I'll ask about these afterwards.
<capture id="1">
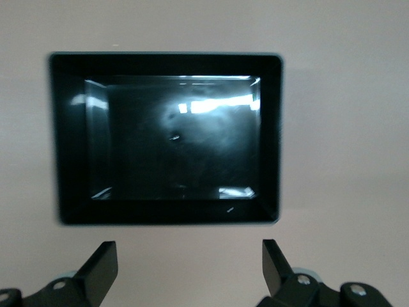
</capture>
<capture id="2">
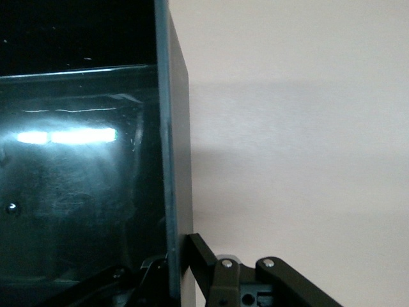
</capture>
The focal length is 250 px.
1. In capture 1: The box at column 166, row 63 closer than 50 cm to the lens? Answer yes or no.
Yes.
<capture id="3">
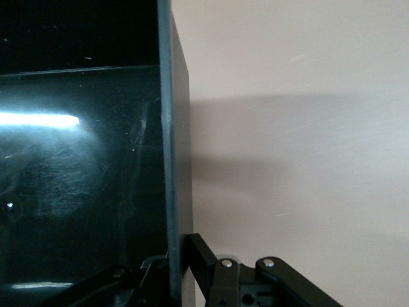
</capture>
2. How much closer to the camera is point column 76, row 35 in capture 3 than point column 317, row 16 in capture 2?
9.6 cm.
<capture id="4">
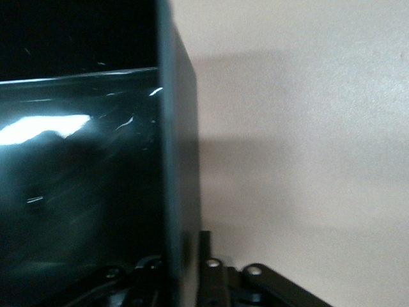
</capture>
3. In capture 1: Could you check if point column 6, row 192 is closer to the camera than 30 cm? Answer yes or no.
No.
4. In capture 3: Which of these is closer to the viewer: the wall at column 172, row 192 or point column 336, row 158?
The wall at column 172, row 192.
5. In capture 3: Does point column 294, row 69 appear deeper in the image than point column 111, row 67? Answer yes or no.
Yes.
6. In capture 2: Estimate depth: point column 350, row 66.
Approximately 24.1 cm.
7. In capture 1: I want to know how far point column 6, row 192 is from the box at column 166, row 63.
Approximately 36.9 cm.
